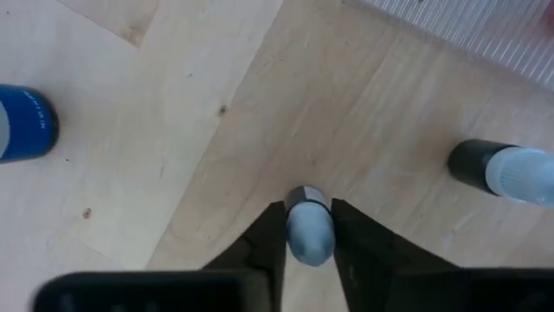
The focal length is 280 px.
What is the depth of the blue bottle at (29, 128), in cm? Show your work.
Actual span ≈ 3.1 cm
Edge pixels: (29, 88), (29, 159)
Apparent span = 159 - 88 = 71 px
Distance from the camera = focal length * actual span / apparent span = 280 * 3.1 / 71 = 12.2 cm
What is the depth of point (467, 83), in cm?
11.4
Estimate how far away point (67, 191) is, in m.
0.136
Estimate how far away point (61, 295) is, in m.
0.036
